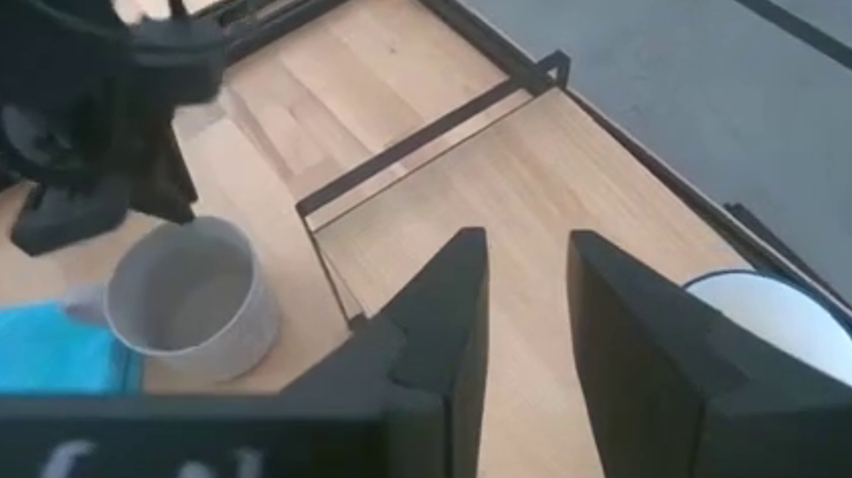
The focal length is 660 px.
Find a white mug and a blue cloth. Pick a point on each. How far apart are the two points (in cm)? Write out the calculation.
White mug: pixel (187, 308), depth: about 49.5 cm
Blue cloth: pixel (3, 351), depth: about 50.1 cm
Offset across the image: about 14.9 cm
Depth offset = 50.1 - 49.5 = 0.6 cm
Straight-line distance = sqrt(offset across the image^2 + depth offset^2) = sqrt(14.9^2 + 0.6^2) = 14.9 cm
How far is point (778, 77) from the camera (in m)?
1.763
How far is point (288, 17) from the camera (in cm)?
70.7
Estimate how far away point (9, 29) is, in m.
0.265
